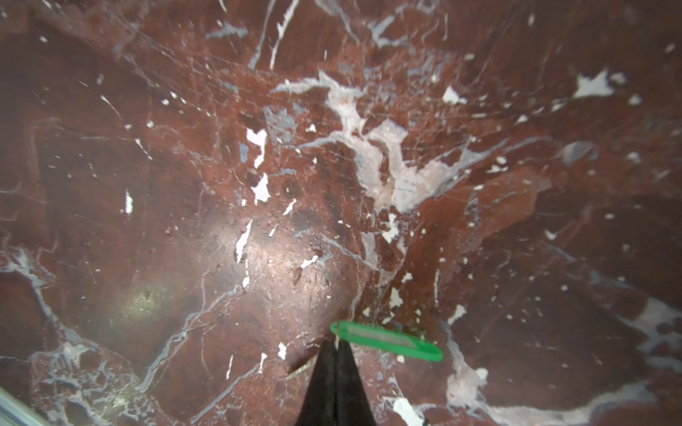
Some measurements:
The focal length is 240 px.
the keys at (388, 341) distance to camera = 111 millimeters.
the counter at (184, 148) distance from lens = 127 millimeters.
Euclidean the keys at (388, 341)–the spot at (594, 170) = 106 millimeters.
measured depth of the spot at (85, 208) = 145 millimeters.
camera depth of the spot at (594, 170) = 94 millimeters.
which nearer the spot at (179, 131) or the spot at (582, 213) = The spot at (582, 213).
